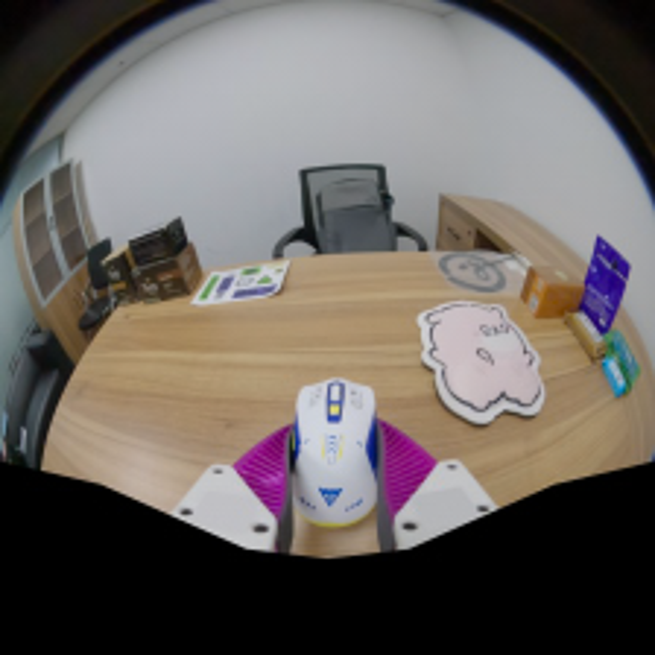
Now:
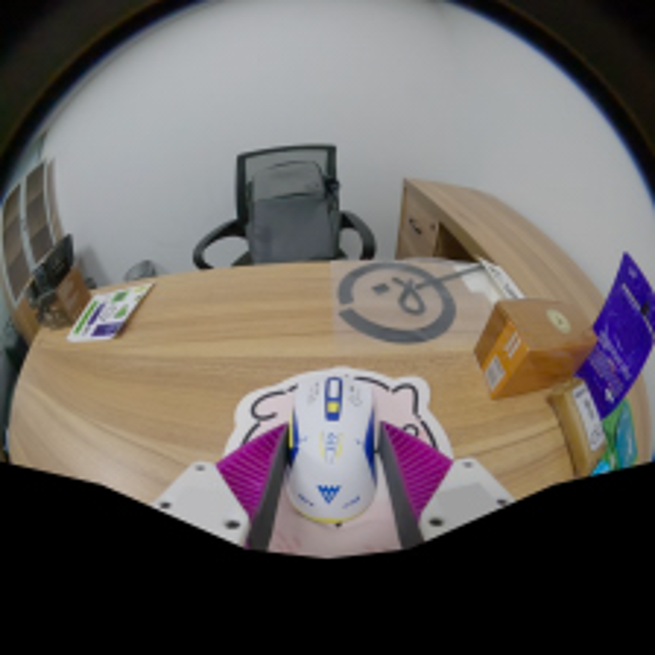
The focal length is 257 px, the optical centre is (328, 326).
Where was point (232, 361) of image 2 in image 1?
[397, 300]
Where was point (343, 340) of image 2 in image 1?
[455, 290]
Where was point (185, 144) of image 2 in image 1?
[237, 157]
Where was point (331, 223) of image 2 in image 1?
[390, 231]
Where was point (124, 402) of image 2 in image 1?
[316, 331]
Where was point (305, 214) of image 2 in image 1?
[368, 223]
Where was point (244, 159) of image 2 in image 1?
[305, 174]
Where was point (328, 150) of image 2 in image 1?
[379, 169]
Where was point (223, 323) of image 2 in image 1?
[376, 283]
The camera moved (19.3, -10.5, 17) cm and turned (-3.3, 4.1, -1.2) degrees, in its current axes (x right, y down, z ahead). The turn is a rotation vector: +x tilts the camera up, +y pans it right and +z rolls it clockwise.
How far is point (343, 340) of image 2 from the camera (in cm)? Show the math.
Same point in image 1: (455, 290)
Lens distortion: too large to triangulate
Depth by eye: about 28.1 cm
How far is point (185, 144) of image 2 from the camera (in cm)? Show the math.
Same point in image 1: (237, 157)
Lens distortion: too large to triangulate
Depth by eye: about 103.3 cm
